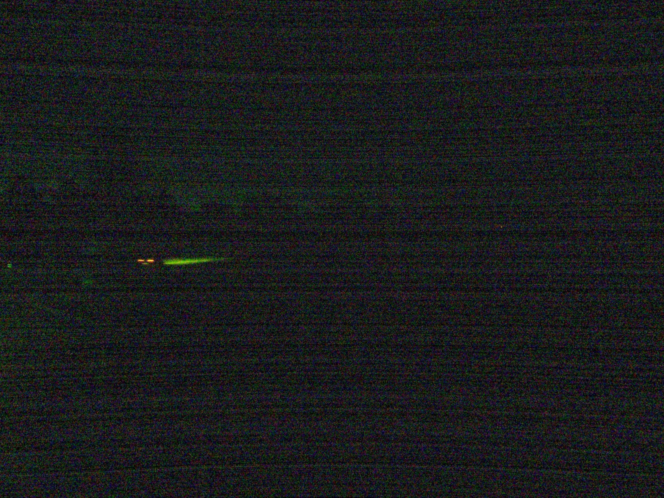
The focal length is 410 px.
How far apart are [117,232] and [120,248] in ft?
9.57

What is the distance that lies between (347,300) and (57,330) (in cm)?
899

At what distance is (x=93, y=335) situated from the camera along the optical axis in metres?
8.31

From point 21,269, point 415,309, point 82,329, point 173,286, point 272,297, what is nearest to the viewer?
point 82,329

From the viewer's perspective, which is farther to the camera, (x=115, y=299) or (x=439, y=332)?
(x=115, y=299)

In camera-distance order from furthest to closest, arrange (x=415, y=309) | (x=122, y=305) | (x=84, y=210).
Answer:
(x=84, y=210) → (x=122, y=305) → (x=415, y=309)

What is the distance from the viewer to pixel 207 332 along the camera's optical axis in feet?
27.5

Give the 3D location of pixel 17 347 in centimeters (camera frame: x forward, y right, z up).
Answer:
(706, -549, -166)

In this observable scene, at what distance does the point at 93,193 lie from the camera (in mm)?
68210

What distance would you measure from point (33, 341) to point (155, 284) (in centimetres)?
1515

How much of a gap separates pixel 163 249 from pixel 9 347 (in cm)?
6589

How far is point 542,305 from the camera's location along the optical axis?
1190 cm

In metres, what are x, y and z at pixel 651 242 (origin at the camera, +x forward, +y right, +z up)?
(53.32, 41.69, 0.73)

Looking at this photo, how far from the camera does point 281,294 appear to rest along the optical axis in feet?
55.6

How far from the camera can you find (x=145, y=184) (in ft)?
230

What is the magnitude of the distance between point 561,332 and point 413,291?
8375 millimetres

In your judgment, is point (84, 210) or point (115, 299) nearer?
point (115, 299)

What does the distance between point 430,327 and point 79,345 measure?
6.69m

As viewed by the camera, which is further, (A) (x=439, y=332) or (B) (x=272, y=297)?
(B) (x=272, y=297)

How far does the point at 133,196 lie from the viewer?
68.5 m

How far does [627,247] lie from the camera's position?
5702cm

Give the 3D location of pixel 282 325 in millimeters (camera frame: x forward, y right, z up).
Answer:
(8235, -994, -1484)

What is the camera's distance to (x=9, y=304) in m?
14.4
